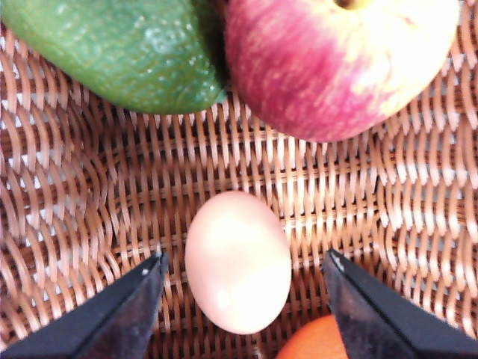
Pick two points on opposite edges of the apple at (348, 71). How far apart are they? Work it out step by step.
Physical size: about 6.4 cm
Opposite edges: (230, 71), (438, 71)
Size in the image = 438 - 230 = 208 px
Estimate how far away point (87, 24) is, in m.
0.10
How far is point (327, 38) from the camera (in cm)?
8.7
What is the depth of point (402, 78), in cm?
9.4
